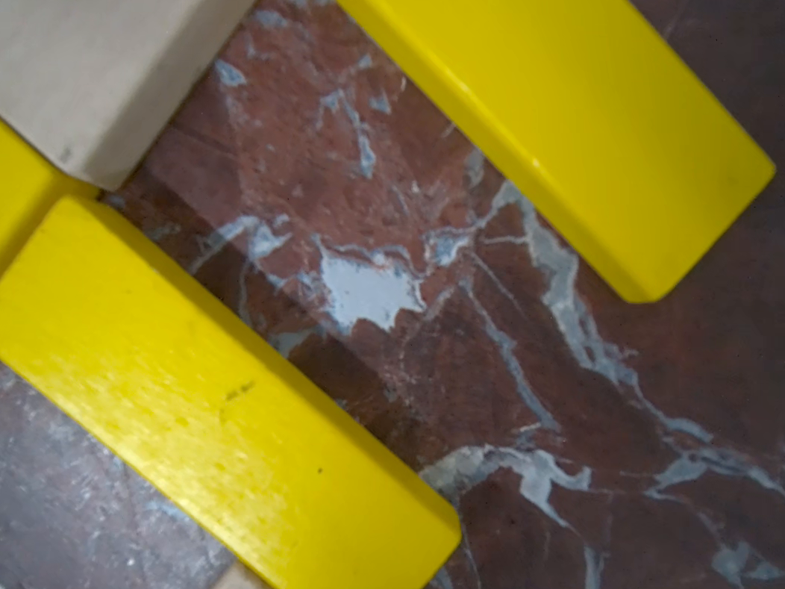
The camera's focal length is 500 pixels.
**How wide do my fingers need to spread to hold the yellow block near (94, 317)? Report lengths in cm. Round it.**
3 cm.

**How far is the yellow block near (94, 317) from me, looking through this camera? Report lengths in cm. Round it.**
9 cm.

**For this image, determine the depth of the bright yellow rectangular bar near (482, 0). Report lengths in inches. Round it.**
3 in.

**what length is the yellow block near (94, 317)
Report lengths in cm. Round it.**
9 cm.

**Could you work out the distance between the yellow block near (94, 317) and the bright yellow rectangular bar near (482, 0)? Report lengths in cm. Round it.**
8 cm.

